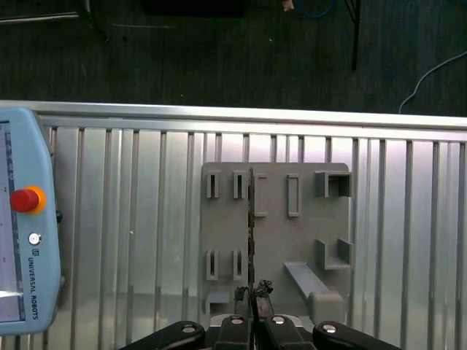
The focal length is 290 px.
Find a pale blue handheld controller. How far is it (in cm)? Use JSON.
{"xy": [25, 255], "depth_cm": 36.6}
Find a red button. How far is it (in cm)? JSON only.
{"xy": [23, 199], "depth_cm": 34.7}
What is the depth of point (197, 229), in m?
0.41
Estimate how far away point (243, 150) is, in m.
0.42
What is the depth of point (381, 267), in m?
0.42
